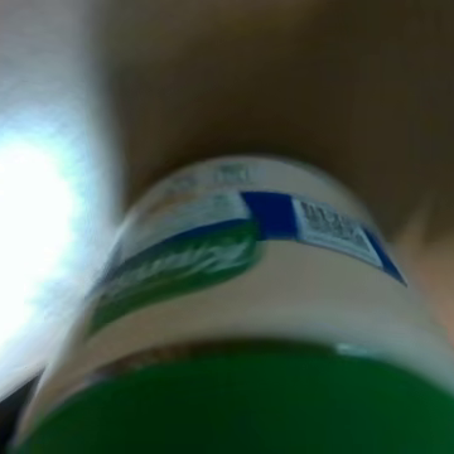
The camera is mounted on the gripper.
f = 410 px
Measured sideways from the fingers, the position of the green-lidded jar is 0.1 inches right.
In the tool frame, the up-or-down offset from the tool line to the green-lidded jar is 1.3 inches up.
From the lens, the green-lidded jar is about 2.2 inches away.
